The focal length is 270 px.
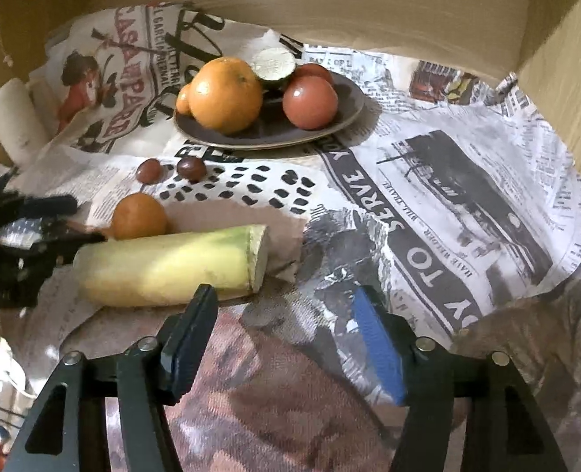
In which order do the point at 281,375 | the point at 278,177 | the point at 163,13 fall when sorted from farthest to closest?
the point at 163,13 > the point at 278,177 > the point at 281,375

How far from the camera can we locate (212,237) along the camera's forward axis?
126 mm

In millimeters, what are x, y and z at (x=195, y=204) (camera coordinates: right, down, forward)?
(-68, -22, 187)

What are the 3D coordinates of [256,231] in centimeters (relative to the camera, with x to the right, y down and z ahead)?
(-1.6, -0.2, 12.9)

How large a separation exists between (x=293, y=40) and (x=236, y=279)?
0.366 meters

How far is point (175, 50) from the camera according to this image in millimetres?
280

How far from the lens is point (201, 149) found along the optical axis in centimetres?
23.1

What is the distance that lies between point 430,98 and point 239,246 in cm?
32.9

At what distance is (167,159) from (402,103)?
0.884ft

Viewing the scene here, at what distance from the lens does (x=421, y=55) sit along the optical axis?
29.4 centimetres

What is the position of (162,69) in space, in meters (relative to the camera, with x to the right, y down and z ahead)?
(-0.177, -0.229, 0.296)

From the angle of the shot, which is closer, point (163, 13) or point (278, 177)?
point (278, 177)

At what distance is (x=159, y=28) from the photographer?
0.251 m

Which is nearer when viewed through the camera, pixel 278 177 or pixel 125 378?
pixel 125 378

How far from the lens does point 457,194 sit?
18.3cm

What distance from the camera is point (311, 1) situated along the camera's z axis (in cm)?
27.6

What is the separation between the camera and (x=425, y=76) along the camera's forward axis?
0.306 meters

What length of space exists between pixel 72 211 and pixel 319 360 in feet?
0.738

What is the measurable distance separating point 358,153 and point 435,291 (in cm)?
13.2

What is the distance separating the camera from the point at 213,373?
0.366ft

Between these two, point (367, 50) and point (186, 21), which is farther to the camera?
point (367, 50)

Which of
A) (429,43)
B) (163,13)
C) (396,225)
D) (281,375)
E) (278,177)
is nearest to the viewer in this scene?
(281,375)

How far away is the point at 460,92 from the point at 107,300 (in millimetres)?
467
